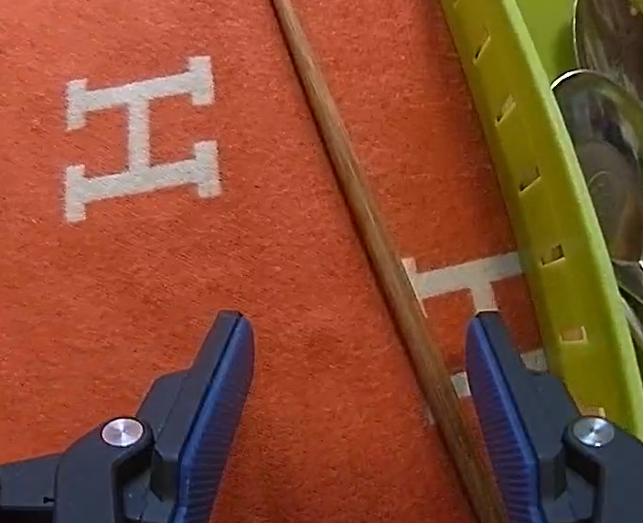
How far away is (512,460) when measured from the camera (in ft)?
0.274

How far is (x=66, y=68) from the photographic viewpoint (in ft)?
0.510

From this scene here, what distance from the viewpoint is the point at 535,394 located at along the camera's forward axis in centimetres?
9.2

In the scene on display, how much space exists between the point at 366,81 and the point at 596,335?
9.8 centimetres

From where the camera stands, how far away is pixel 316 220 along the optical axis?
5.96 inches

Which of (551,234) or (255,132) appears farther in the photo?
(255,132)

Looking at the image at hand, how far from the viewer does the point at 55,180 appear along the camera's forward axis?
149mm

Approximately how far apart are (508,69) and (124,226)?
4.29 inches

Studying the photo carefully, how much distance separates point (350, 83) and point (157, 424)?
0.370ft

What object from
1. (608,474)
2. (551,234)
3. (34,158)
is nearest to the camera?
(608,474)

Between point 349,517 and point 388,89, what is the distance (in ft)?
0.399

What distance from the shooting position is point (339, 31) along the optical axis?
16.4cm

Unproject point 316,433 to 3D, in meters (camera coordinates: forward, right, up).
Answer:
(0.140, -0.002, -0.044)

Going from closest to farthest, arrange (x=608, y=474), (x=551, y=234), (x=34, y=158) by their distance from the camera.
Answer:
(x=608, y=474)
(x=551, y=234)
(x=34, y=158)

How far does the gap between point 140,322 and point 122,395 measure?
0.067 feet

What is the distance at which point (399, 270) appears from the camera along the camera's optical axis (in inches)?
5.72

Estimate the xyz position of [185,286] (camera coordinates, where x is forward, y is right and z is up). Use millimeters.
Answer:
(146, -36, -7)

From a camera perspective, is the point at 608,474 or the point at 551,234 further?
the point at 551,234

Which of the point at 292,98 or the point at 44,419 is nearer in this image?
the point at 44,419

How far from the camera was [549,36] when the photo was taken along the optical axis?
0.547 ft

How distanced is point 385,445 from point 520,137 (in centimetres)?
8.6

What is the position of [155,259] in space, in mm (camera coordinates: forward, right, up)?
(147, -44, 0)

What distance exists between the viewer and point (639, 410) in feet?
0.322
